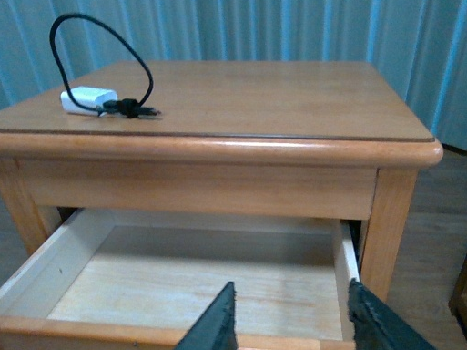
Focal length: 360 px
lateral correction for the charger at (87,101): left
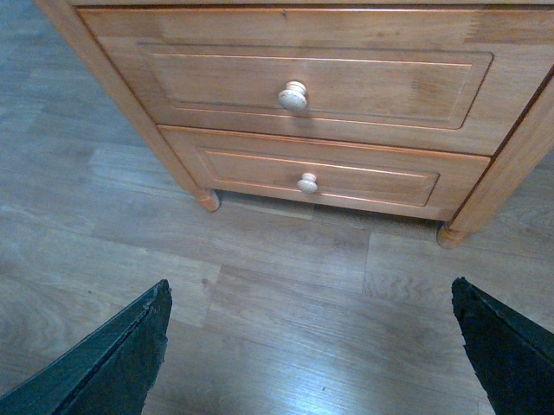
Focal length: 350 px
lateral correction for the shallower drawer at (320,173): right
